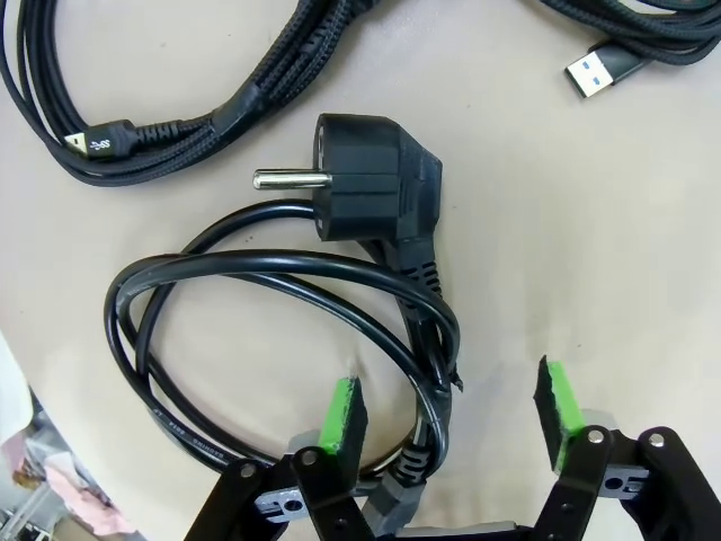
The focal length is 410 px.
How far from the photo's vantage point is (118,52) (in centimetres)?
12.6

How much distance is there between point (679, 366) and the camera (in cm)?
14.6

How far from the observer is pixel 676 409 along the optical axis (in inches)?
6.11

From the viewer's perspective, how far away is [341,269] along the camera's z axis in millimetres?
117

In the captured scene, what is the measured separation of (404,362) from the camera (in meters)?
0.141

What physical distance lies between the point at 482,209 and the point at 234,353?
0.119 metres

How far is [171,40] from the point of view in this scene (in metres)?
0.123

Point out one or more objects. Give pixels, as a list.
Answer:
- cable plug [99,141]

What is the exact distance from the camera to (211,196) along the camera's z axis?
14.6cm

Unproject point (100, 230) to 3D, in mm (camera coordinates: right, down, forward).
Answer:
(-119, -21, 159)

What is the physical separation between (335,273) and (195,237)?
0.231ft

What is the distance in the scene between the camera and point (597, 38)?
104 mm

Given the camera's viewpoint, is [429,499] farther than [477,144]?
Yes

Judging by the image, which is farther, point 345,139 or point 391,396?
point 391,396

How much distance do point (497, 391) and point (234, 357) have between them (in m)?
0.115

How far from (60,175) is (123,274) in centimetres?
6.7

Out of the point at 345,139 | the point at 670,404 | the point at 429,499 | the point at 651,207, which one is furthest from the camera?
the point at 429,499

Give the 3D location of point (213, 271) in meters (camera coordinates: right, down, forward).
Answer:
(-0.048, -0.002, 0.126)
